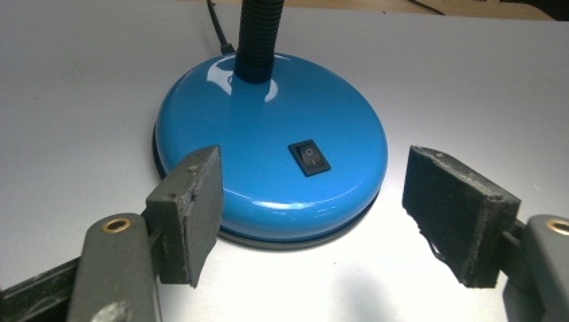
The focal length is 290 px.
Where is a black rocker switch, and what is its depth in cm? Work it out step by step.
Location: (310, 160)
Endpoints: (299, 142), (318, 172)
Size in the image = √((318 − 299)² + (172 − 142)²) = 36 px
True size ≈ 1.9 cm
Depth = focal length × true size ÷ size in the image = 290 × 1.9 ÷ 36 = 15.3 cm
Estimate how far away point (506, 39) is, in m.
0.37
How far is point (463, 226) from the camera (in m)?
0.07
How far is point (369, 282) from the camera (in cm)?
14.2
